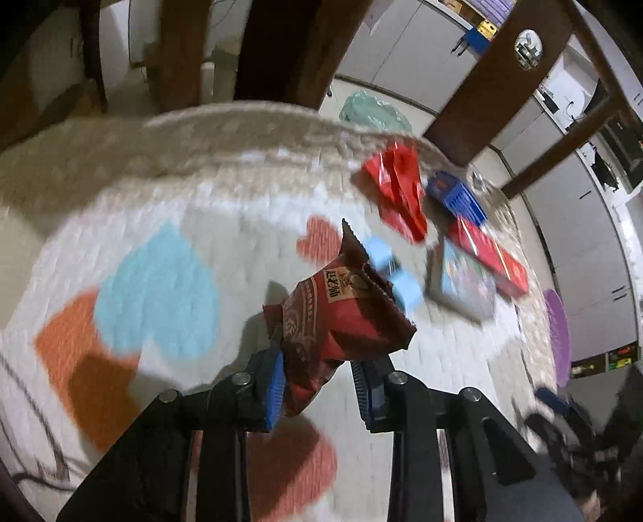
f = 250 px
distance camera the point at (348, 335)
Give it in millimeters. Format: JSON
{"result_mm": 77}

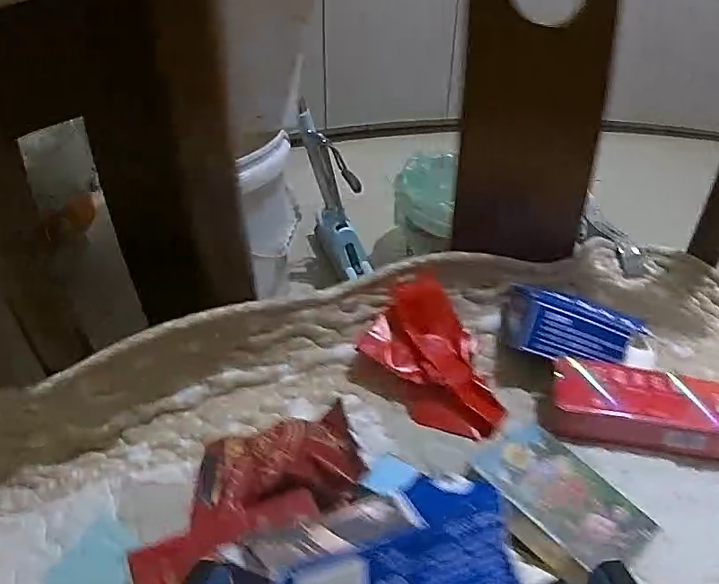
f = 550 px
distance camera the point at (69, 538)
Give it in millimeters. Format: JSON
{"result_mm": 238}

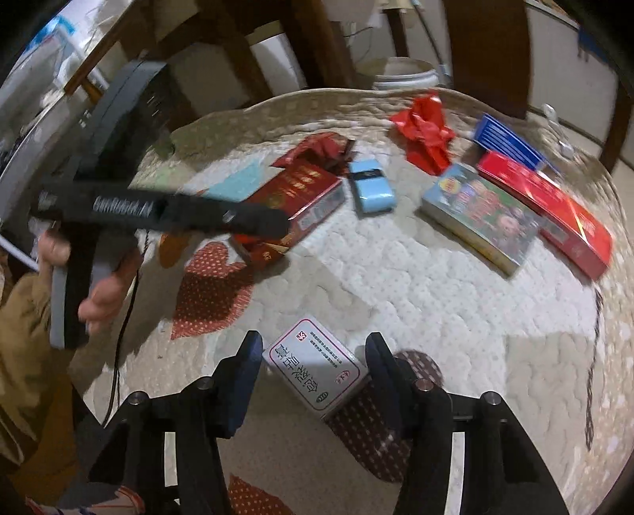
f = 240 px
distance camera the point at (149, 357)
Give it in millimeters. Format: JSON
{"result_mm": 183}

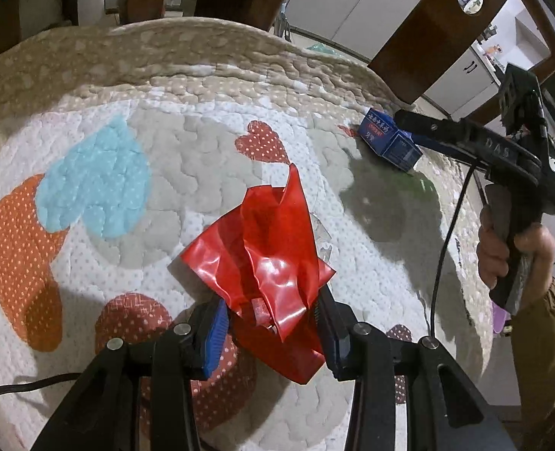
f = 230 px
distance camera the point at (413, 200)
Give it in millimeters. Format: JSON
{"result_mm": 220}

